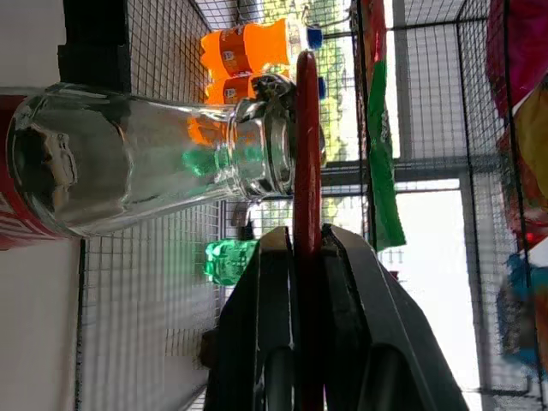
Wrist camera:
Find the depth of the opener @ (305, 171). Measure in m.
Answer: 0.081
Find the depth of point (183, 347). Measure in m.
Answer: 0.386
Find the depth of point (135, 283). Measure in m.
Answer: 0.303
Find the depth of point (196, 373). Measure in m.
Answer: 0.413
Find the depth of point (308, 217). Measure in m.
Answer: 0.078
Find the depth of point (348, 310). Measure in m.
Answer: 0.061
